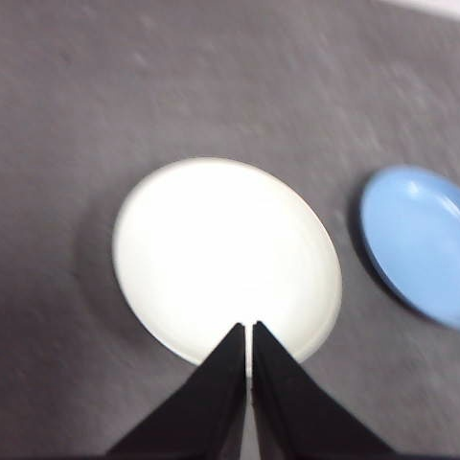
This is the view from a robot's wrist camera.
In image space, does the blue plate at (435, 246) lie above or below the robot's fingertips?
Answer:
above
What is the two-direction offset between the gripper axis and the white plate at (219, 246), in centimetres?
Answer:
2.9 centimetres left; 8.3 centimetres down
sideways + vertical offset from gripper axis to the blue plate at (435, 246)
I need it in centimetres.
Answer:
21.2 centimetres right; 12.2 centimetres down
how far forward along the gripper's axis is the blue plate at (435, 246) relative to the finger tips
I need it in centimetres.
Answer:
approx. 35.9 centimetres
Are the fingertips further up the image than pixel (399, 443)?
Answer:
yes
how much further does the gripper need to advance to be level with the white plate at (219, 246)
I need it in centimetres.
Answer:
approx. 26.4 centimetres
